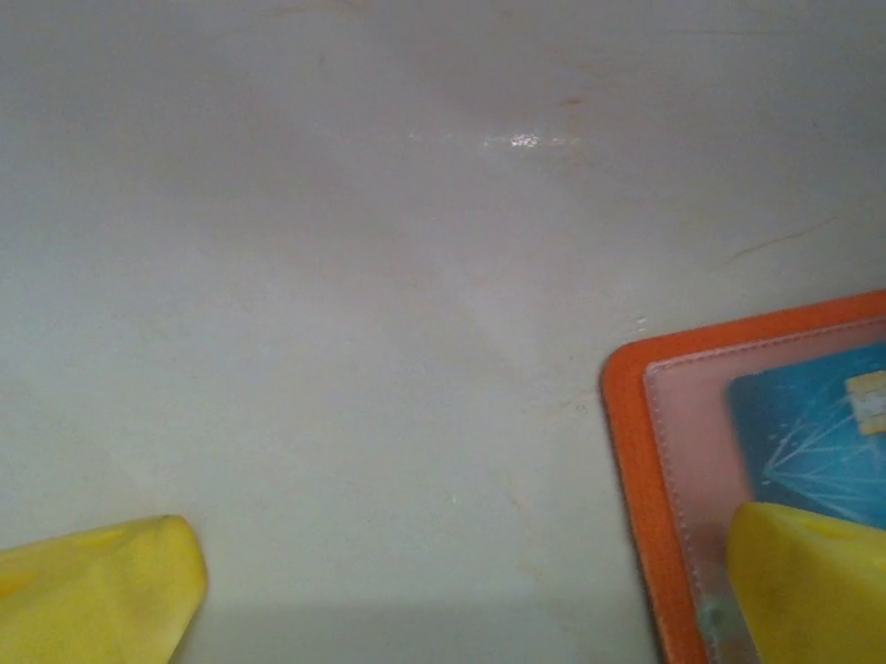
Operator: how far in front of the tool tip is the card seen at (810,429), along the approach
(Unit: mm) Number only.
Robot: 16
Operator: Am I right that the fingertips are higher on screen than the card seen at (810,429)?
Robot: no
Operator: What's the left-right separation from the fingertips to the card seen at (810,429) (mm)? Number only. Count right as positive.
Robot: +68
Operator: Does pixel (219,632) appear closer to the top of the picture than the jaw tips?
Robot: no
